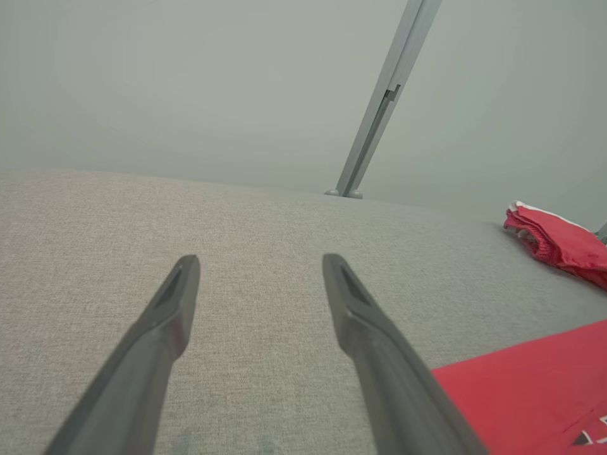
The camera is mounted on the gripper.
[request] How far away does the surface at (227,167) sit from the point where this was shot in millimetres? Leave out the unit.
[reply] 713
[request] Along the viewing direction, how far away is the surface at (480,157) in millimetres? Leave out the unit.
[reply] 881
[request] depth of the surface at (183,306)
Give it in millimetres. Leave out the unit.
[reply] 79
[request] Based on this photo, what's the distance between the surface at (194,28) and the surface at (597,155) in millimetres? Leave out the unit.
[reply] 1136
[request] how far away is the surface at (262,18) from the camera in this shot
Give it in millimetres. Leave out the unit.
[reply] 563
